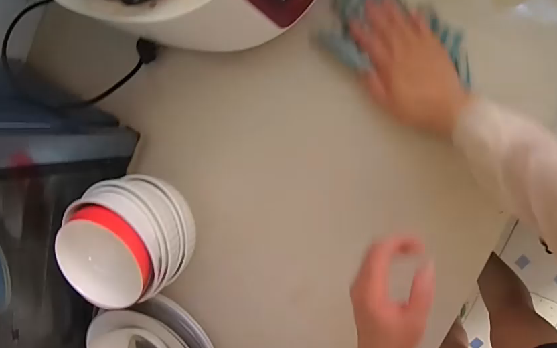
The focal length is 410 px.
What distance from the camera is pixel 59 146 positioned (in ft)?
1.270

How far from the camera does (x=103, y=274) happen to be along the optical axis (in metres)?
0.419

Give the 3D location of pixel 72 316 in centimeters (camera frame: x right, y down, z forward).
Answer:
(-33.2, 20.9, 55.4)

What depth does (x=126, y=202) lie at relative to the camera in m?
0.429

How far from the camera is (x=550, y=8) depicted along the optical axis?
1.327 feet

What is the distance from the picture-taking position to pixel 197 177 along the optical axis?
544mm

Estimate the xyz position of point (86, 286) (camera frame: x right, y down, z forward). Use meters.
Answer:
(-0.233, 0.126, 0.436)

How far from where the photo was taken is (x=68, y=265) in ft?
1.480

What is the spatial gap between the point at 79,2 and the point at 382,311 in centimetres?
40.2

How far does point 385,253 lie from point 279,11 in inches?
9.65

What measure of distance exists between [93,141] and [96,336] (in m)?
0.297

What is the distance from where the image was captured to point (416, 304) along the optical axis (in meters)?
0.328

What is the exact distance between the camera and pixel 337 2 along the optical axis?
46.5 cm

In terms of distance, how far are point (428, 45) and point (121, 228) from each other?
1.252 feet

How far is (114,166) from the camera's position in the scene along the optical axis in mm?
513

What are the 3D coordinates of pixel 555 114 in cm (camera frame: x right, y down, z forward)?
(33.5, -7.7, 42.0)
